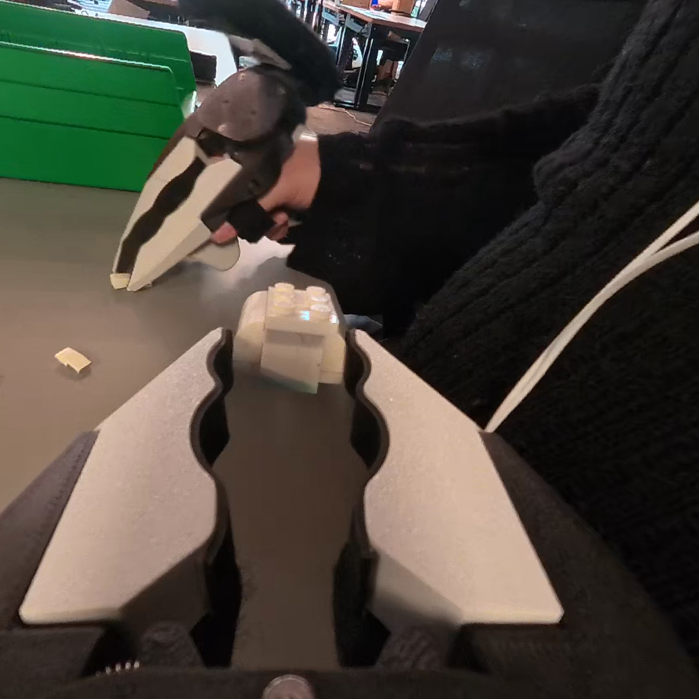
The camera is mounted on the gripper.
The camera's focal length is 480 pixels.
Q: So how far is the grey table located at (3, 233) from the point at (115, 496) (cm)?
A: 34.1
Q: How far away does the grey table located at (3, 233) sit from the point where this was shot (cm)?
A: 32.0
Q: If I'm looking through this camera, how far away is the point at (192, 544) (cm)?
A: 6.7
Q: Next, the distance between the point at (192, 544) and the small white lego assembly located at (295, 316). Measure in cm.
A: 6.8
